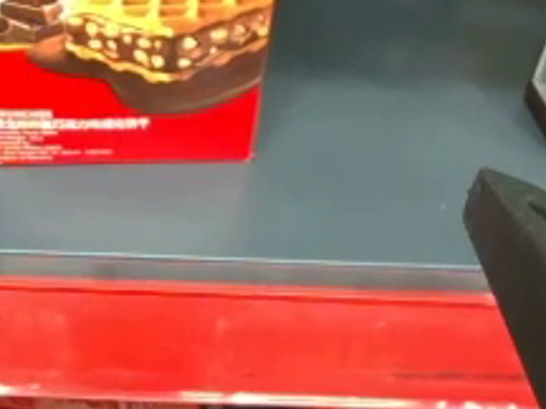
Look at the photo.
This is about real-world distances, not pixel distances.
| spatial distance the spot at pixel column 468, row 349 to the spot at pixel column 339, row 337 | 4 centimeters |
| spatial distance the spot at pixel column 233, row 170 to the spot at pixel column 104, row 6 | 7 centimeters |
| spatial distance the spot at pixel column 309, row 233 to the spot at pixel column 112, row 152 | 7 centimeters |
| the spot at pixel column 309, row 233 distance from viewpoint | 27 centimeters |
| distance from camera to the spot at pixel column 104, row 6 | 25 centimeters |
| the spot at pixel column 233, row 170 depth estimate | 29 centimeters |
